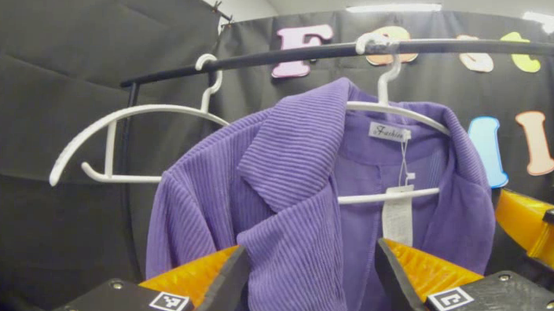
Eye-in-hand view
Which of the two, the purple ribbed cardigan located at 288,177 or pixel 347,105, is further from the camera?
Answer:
pixel 347,105
